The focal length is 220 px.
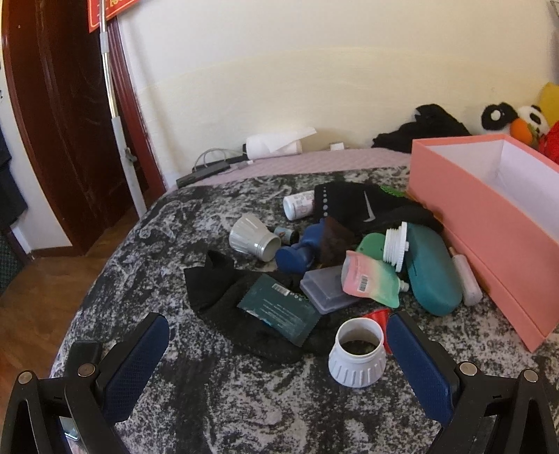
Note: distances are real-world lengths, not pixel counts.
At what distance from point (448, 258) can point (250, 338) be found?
0.269 meters

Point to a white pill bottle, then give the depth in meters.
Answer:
[299, 205], 0.426 meters

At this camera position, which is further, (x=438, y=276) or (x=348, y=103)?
(x=348, y=103)

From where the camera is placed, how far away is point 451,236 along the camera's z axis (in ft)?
0.998

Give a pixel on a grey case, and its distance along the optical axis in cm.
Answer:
[325, 290], 27.3 cm

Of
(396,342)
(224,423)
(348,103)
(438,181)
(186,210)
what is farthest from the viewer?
(348,103)

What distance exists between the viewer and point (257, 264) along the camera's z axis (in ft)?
1.215

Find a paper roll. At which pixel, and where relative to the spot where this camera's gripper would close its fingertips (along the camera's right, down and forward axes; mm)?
(275,144), offset (-8, -293, 558)

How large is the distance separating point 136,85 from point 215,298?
88.6 cm

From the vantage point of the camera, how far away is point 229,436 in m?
0.179

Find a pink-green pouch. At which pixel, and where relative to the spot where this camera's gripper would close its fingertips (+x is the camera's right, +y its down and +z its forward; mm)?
[369,278], offset (106, 18, 141)

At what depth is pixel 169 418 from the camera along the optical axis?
0.633 ft

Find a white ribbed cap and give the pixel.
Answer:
[357, 352]

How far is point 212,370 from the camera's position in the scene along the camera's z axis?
24.2cm

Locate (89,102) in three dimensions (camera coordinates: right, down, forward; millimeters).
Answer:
(-1227, -847, 1093)

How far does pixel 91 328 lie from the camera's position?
30.2cm

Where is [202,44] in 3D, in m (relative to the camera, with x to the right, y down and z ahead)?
(-0.244, -0.607, 0.600)

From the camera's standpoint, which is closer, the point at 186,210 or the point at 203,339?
the point at 203,339

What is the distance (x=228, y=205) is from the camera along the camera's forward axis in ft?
1.718

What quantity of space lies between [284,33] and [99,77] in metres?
1.315

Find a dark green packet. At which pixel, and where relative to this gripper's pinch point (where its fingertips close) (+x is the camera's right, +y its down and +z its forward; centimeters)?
(280, 308), offset (0.2, 4.9, 13.6)

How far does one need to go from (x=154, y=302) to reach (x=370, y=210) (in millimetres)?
369

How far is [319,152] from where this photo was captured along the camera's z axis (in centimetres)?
68.1
